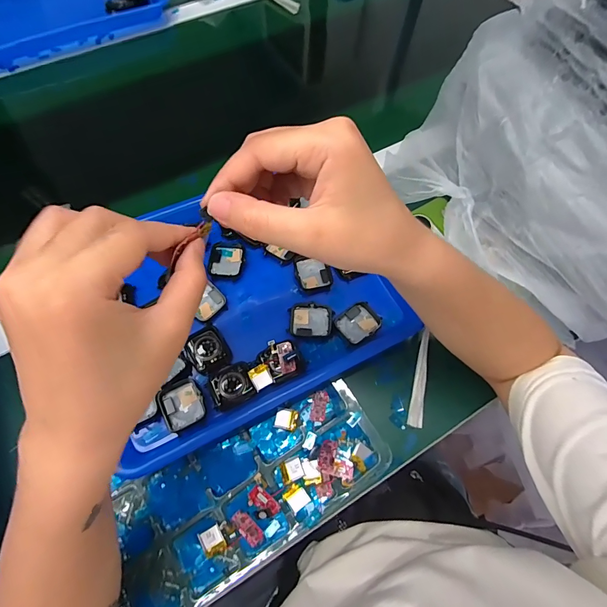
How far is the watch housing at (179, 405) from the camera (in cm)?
33.6
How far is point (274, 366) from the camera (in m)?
0.344
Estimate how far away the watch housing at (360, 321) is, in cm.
37.6
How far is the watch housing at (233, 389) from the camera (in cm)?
34.3
